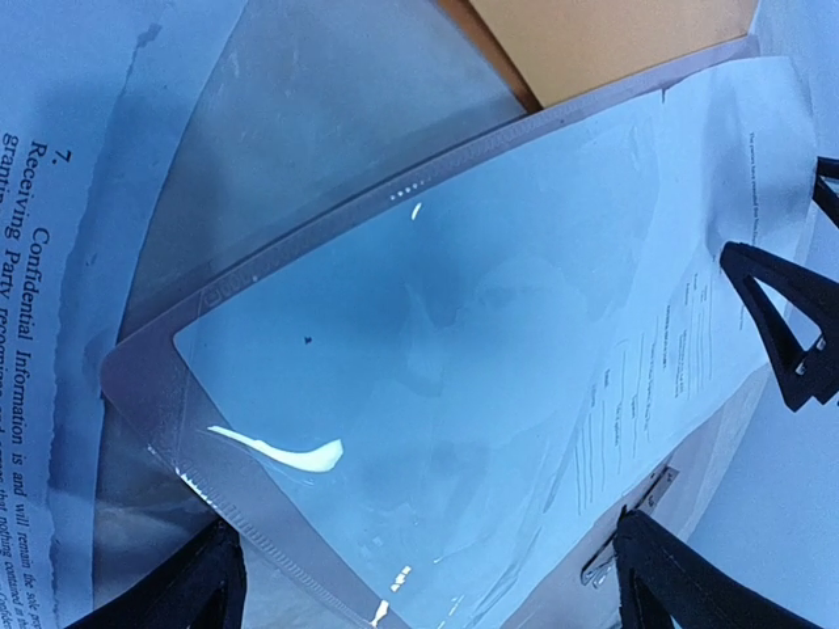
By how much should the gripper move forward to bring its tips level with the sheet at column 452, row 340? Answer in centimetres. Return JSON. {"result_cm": 3.6}
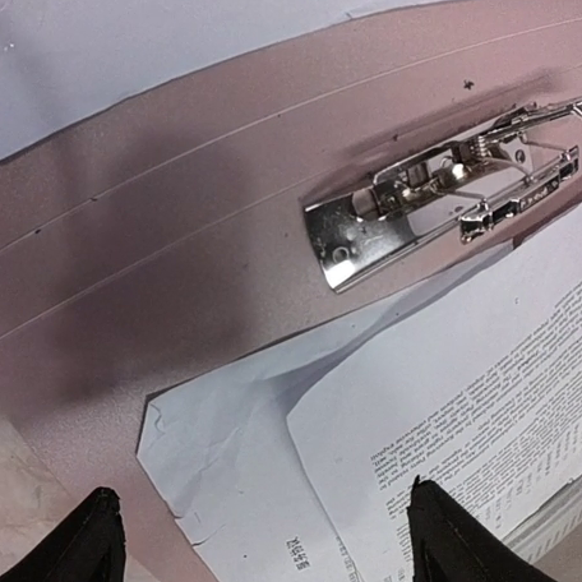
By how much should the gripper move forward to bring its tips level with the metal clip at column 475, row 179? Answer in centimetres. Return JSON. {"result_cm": 7.8}
